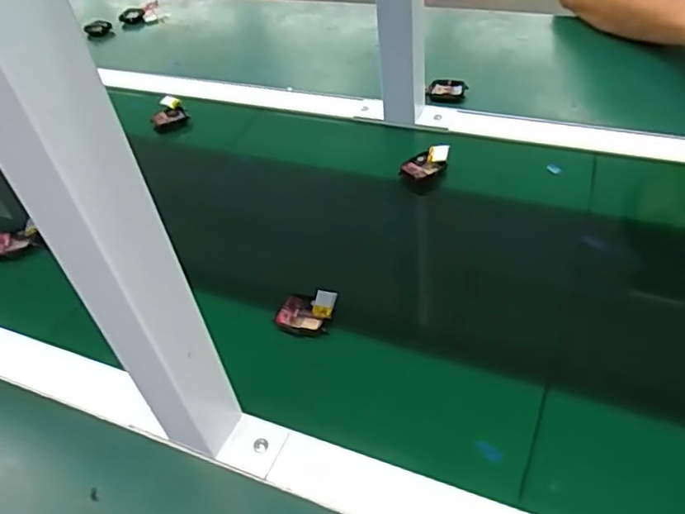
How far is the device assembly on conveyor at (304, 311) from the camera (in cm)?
49.4
